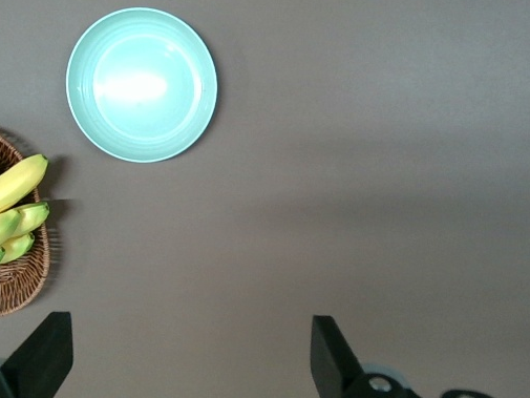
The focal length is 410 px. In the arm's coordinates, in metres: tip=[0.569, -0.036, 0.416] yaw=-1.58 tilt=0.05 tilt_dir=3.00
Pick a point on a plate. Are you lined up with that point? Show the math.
Plate: at (142, 80)
Where the gripper would land: (213, 186)
Gap right in the image ~ -0.092 m
Gap up in the image ~ 0.149 m
Image right, in the arm's axes = (cos(yaw), sin(yaw)) = (cos(-1.58), sin(-1.58)) = (-0.009, -1.000)
Image up, in the arm's axes = (-sin(yaw), cos(yaw)) = (1.000, -0.009)
Move = gap right * image right + gap up * image up = -0.092 * (-0.009, -1.000) + 0.149 * (1.000, -0.009) = (0.150, 0.091) m
Target = tip + move = (0.569, -0.036) + (0.150, 0.091) = (0.719, 0.055) m
Length of the move = sqrt(0.150**2 + 0.091**2) = 0.175 m
Lined up (within 0.02 m)? 0.175 >= 0.02, so no
